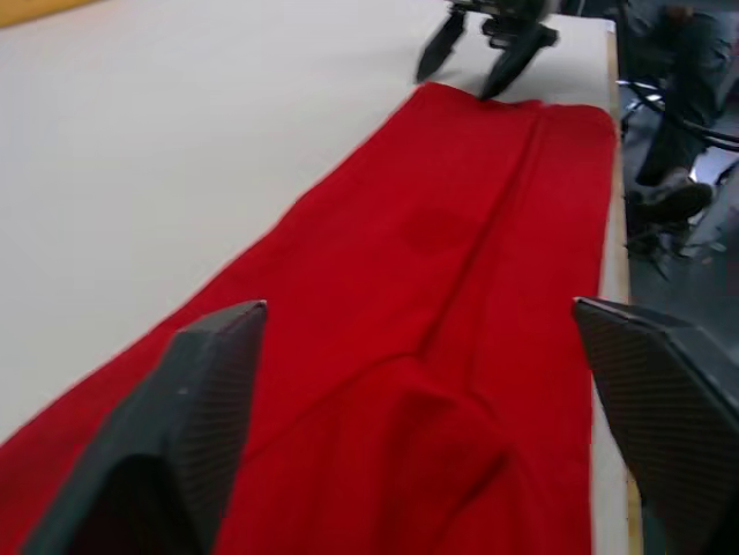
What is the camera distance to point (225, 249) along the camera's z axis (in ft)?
0.768

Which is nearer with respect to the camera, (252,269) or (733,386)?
(733,386)

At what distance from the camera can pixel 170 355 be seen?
0.069 m

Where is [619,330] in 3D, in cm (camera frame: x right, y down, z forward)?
(4.6, 1.0, 8.2)

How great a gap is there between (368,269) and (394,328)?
1.60 inches

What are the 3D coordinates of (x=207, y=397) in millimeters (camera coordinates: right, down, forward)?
(-23, 17, 65)

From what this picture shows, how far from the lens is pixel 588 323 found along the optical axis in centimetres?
9.6

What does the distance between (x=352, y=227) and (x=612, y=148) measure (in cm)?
21.1

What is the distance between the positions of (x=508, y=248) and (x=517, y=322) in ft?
0.173

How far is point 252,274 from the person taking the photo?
0.217 meters

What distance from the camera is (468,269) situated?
0.224m

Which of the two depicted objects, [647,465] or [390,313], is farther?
[390,313]

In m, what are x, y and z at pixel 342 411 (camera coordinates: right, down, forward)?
(-0.010, 0.048, 0.161)

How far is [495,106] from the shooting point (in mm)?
367

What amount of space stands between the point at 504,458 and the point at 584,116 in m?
0.309

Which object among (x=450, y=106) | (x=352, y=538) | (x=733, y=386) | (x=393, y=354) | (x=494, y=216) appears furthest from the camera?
(x=450, y=106)

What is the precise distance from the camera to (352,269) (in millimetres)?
221

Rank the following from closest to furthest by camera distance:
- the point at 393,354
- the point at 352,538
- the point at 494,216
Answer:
the point at 352,538 < the point at 393,354 < the point at 494,216

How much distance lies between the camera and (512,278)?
0.221 m

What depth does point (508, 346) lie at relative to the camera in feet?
0.618

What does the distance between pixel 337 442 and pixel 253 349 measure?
7.5cm

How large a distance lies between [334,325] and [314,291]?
0.074 ft

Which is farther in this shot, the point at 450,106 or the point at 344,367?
the point at 450,106
